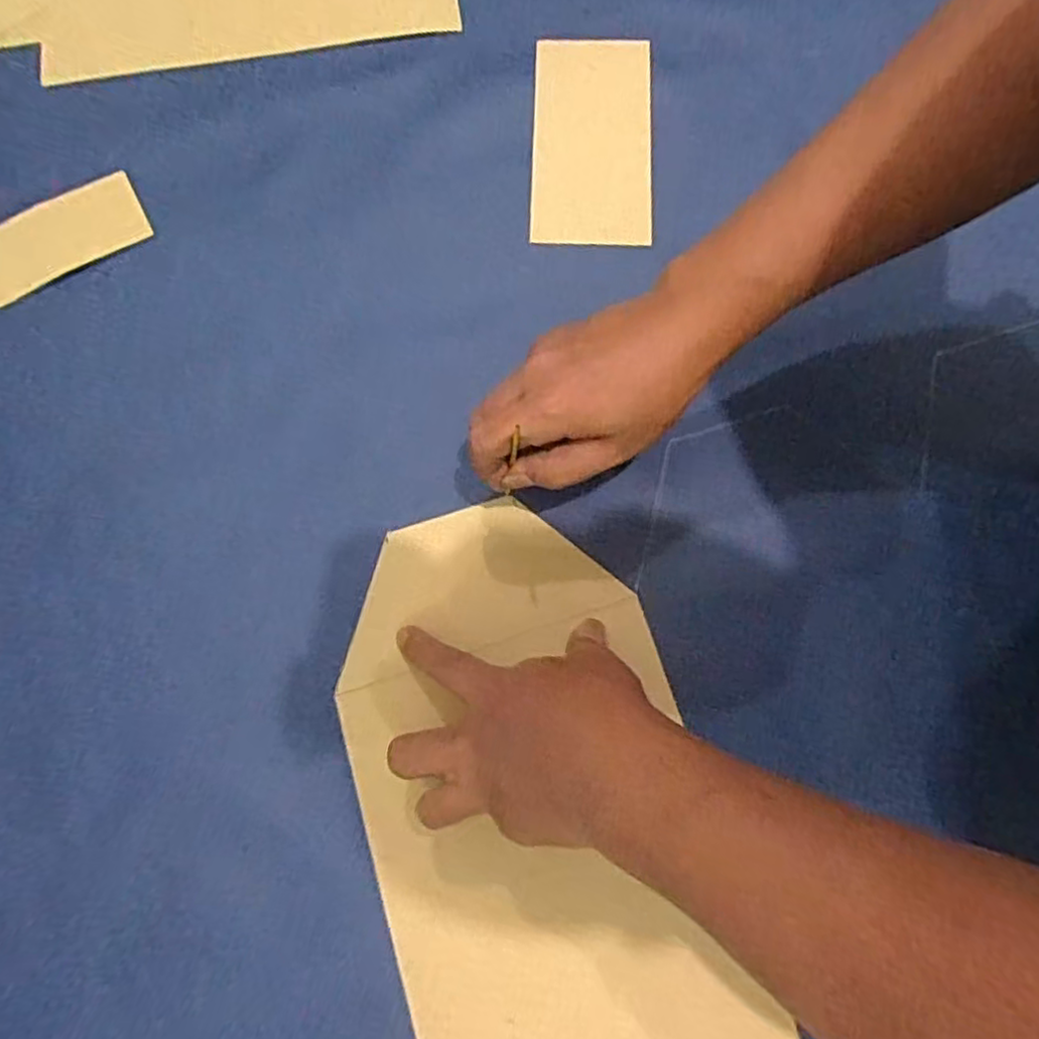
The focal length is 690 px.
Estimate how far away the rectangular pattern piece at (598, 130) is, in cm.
48.8
